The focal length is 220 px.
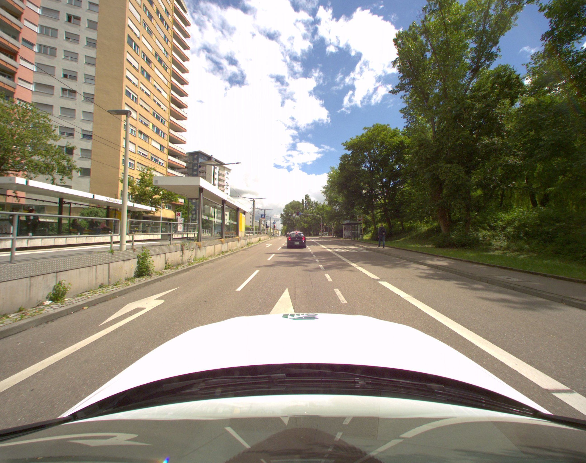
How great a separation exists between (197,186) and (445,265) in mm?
11458

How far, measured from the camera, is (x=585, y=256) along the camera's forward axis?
365 inches

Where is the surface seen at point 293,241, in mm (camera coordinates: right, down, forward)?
(-326, 933, 18322)

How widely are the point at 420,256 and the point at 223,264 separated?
9.85m

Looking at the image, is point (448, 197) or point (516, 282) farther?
point (448, 197)

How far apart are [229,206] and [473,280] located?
1541 cm

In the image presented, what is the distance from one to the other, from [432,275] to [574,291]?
2929 millimetres

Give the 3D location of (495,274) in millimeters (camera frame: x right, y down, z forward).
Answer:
(6310, 1380, 6967)

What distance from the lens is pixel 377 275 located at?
7.43 m

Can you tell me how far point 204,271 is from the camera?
8362 mm

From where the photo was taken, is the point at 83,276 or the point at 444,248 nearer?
the point at 83,276

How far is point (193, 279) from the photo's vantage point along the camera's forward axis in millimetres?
6920

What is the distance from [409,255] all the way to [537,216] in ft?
34.0

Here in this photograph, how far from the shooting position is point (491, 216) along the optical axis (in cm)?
1629

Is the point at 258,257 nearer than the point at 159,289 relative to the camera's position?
No

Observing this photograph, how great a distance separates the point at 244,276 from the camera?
288 inches

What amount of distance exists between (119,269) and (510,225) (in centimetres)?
2112

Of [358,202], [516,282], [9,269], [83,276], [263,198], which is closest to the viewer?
[9,269]

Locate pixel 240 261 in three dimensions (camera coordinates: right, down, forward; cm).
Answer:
(-290, 156, 1116)

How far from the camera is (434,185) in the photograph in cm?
1482

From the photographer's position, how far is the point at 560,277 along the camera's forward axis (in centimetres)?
621

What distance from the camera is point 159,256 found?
25.2ft

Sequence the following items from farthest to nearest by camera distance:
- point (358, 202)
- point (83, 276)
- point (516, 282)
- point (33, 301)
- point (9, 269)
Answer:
point (358, 202) → point (516, 282) → point (83, 276) → point (33, 301) → point (9, 269)
